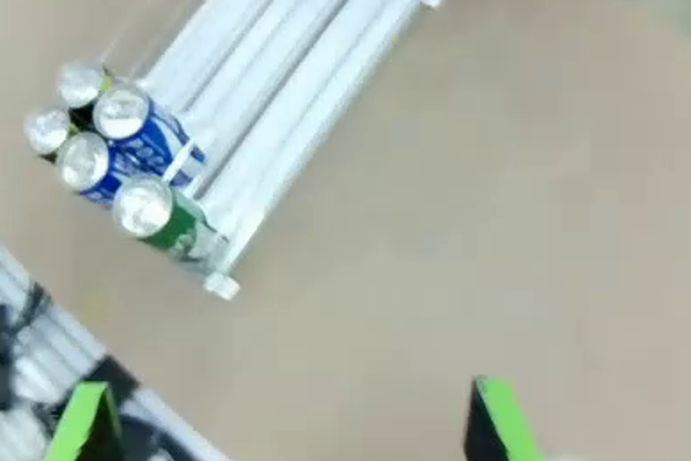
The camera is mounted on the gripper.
the green can at 155,211 width across: 1.8 inches
